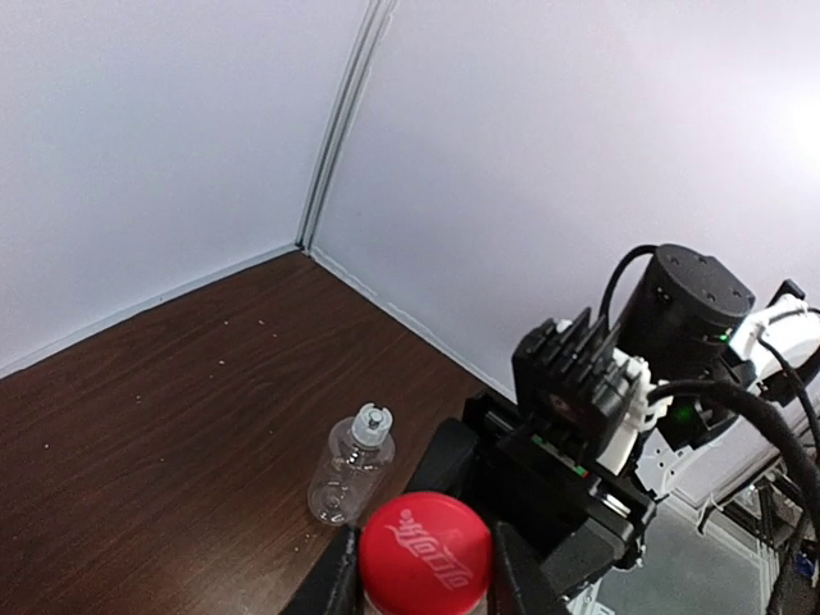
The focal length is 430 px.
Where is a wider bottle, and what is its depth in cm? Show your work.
Position in the image: (360, 451)
Edge pixels: (323, 453), (382, 476)
Size in the image = sqrt((382 - 323)^2 + (476 - 453)^2) = 63 px
Real size ≈ 6.1 cm
Distance = focal length * real size / size in the image = 430 * 6.1 / 63 = 41.6 cm
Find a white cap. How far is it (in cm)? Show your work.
Position in the image: (372, 423)
Edge pixels: (364, 444), (378, 407)
Size in the image = sqrt((378 - 364)^2 + (444 - 407)^2) = 40 px
Real size ≈ 3.7 cm
Distance = focal length * real size / size in the image = 430 * 3.7 / 40 = 39.8 cm
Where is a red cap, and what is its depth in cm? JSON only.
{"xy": [426, 550], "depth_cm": 8.2}
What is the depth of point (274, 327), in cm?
67.9
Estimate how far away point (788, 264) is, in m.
0.483
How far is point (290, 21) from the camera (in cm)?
53.4
